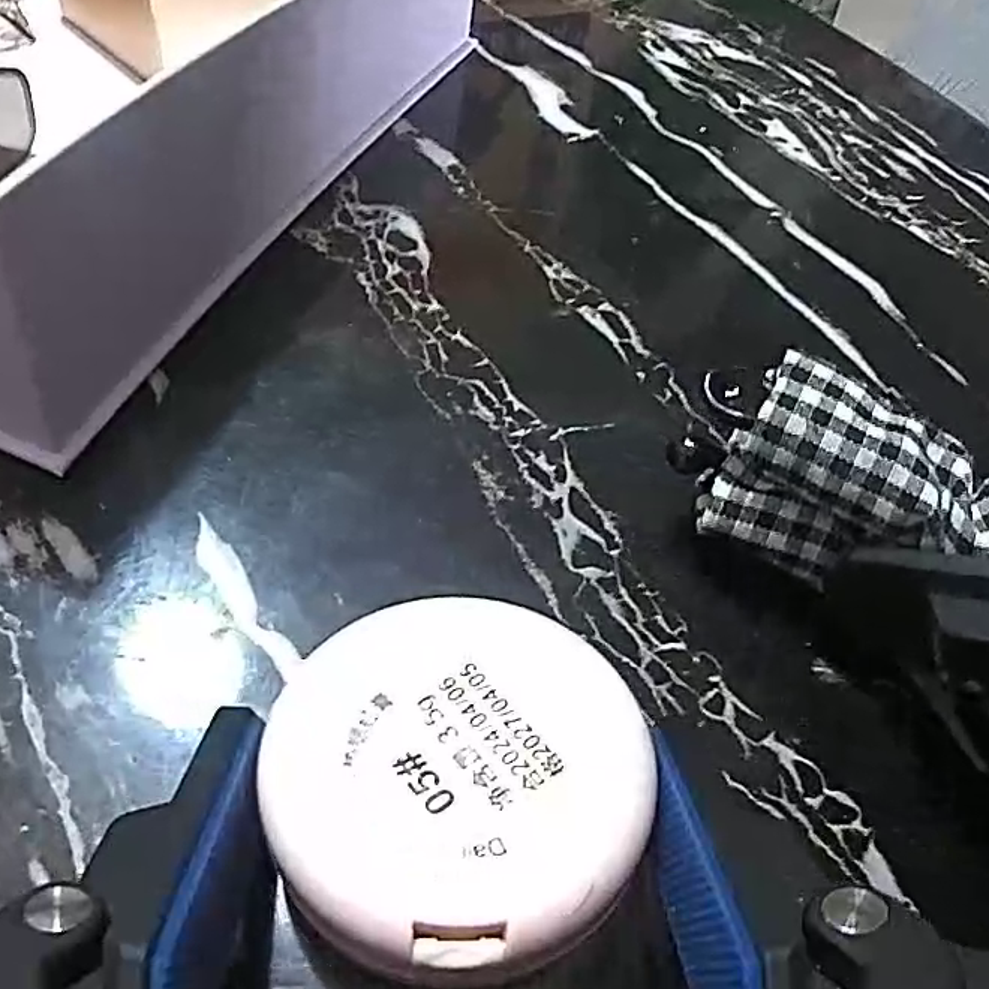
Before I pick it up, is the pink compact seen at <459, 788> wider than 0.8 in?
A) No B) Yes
B) Yes
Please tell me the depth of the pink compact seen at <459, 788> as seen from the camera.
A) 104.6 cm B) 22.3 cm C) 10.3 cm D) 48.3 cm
C) 10.3 cm
